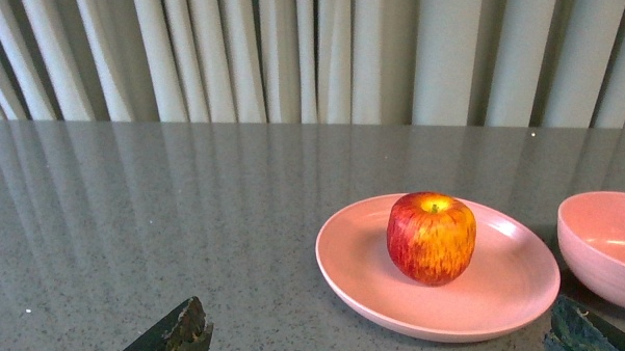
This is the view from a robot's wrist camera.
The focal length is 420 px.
The separation between the fingertips and the apple measures 8.4 inches.
The gripper's remaining advance to be level with the bowl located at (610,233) is 9.6 inches.
Relative to the gripper, the bowl is on the right.
The axial distance from the jaws to the shallow pink plate located at (510,285) is 7.3 inches.
Centering the tool tip on the shallow pink plate located at (510,285) calls for a sideways translation of 5.4 inches to the right.
